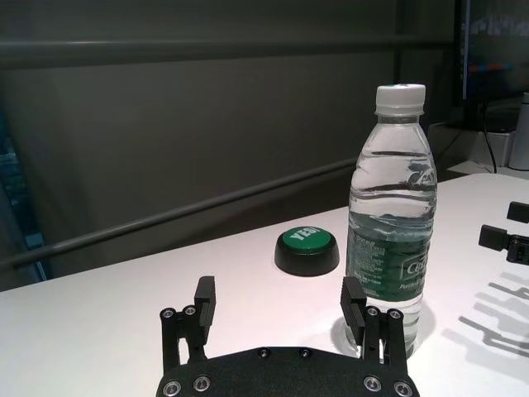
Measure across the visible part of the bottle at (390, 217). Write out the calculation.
True size ≈ 6.1 cm
Endpoints: (349, 211), (432, 223)
Size in the image = √((432 − 349)² + (223 − 211)²) = 84 px
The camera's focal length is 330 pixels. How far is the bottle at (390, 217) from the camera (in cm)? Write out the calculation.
Distance = focal length × true size / size in the image = 330 × 6.1 / 84 = 24.0 cm
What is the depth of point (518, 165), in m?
0.975
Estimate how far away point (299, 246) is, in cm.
41.2
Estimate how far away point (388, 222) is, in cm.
23.4
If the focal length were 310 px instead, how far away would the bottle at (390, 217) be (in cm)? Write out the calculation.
Distance = focal length × true size / size in the image = 310 × 6.1 / 84 = 22.5 cm
